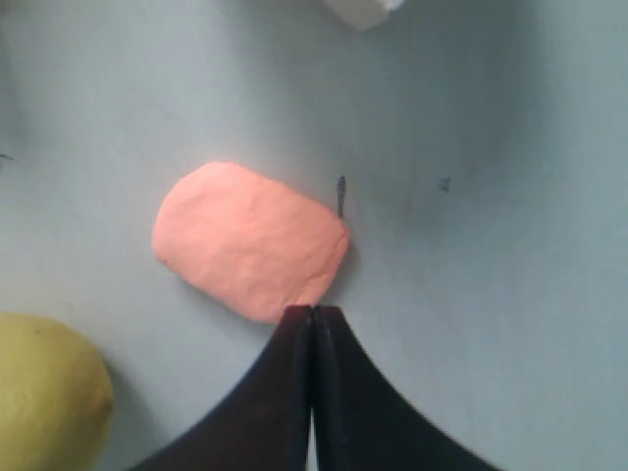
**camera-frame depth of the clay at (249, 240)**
About 13.9 cm from the camera.

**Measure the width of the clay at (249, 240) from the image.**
Best guess: 5.5 cm.

